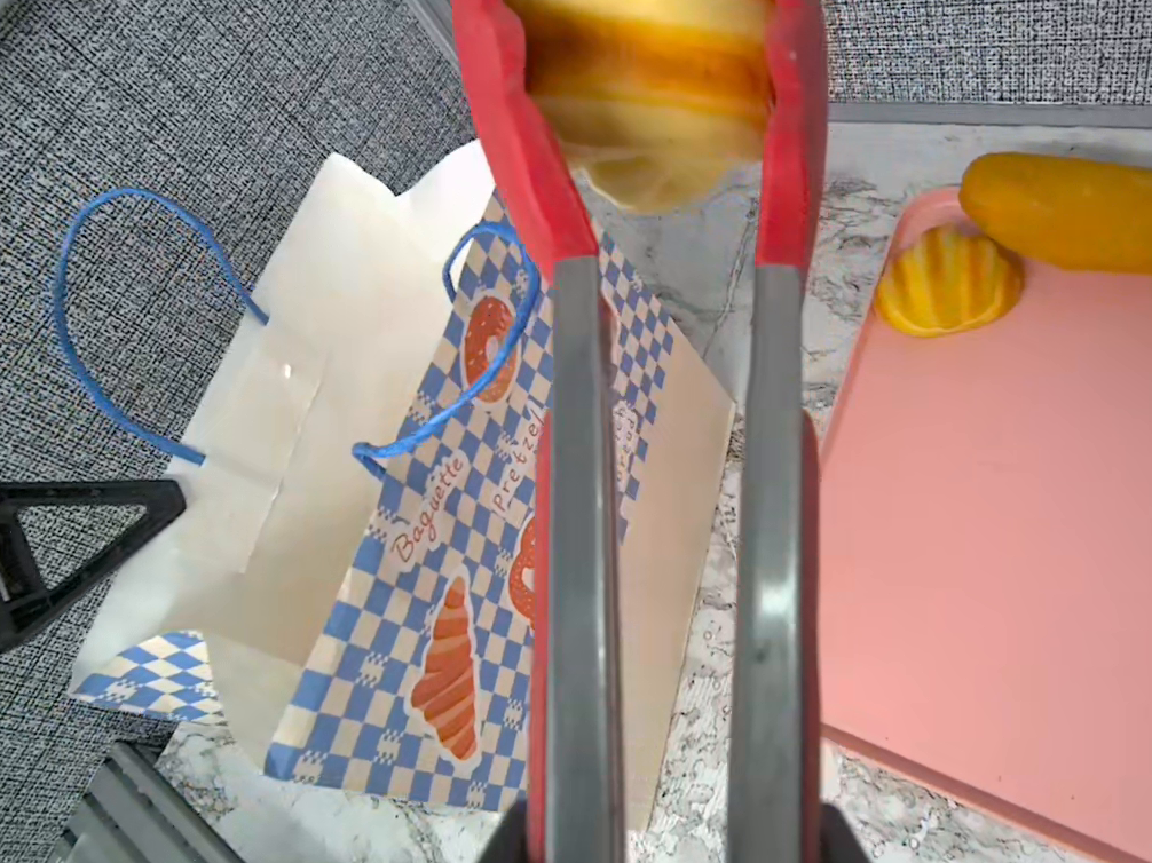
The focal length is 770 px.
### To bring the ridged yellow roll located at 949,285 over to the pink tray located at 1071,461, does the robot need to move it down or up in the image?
Down

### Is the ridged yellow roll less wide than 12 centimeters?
Yes

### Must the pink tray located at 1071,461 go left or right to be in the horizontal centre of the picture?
Left

